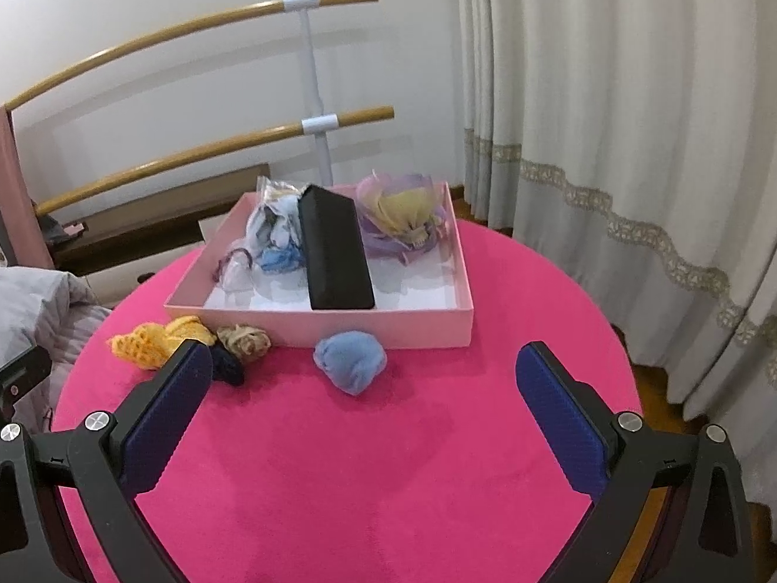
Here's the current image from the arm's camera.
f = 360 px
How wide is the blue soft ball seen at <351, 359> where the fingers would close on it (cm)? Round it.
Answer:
About 5cm, judging by the image.
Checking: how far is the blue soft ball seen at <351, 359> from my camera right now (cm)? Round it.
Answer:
It's roughly 26cm from the lens.
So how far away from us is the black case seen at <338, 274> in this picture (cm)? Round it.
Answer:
About 31cm from the camera.
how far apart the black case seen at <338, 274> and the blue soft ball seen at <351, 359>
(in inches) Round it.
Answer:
Roughly 3in.
